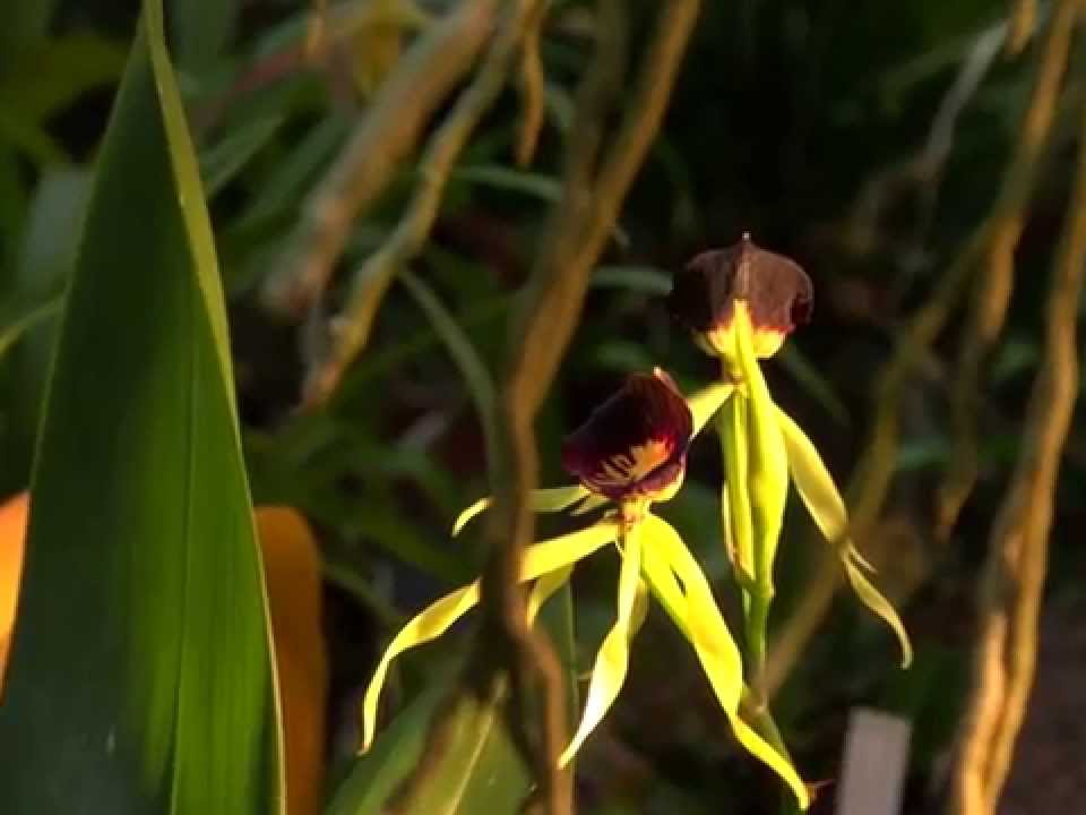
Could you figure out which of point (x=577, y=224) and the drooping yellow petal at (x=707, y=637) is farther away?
The drooping yellow petal at (x=707, y=637)
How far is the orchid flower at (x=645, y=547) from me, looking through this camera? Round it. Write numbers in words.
Forty-seven centimetres
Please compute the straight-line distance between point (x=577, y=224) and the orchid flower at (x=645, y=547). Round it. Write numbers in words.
Nine centimetres
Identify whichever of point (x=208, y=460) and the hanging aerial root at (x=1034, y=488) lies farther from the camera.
Point (x=208, y=460)
